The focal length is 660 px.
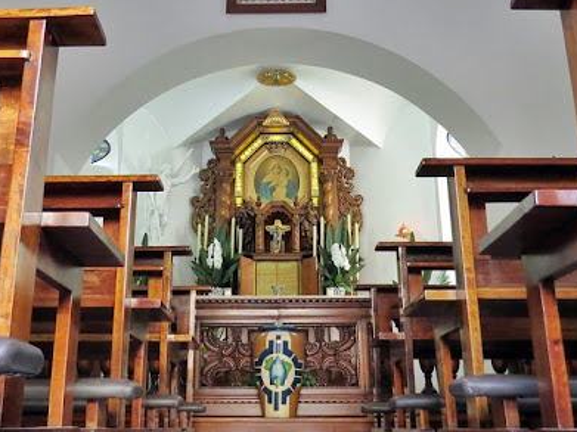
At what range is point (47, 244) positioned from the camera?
4.65 ft

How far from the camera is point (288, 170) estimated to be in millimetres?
8680

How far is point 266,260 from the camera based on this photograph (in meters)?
7.73

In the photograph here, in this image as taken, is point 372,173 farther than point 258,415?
Yes

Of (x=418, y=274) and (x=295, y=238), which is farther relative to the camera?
(x=295, y=238)

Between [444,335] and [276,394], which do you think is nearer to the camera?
[444,335]

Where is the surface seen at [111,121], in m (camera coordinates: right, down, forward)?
(-1.09, -0.58, 4.00)

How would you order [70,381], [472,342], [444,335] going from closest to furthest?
1. [70,381]
2. [472,342]
3. [444,335]

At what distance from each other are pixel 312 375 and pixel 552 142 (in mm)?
2195

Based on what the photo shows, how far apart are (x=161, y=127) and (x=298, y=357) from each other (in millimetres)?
5213

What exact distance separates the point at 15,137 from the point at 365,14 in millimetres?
3089

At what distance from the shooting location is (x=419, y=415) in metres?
2.72

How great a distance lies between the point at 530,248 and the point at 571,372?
4.59 feet

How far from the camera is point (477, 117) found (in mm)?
3809

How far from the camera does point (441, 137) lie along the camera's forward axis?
25.5 feet

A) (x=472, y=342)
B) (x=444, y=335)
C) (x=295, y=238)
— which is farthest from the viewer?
(x=295, y=238)

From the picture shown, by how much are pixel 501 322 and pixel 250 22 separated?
8.12 ft

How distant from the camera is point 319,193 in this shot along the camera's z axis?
8.44 meters

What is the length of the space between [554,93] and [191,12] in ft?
7.18

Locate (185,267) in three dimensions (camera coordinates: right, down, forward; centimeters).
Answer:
(-132, 66, 829)

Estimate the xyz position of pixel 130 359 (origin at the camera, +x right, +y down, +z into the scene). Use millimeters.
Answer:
(-777, 704, 3189)

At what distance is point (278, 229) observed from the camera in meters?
8.10

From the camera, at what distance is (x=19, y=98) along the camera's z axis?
1.43 metres
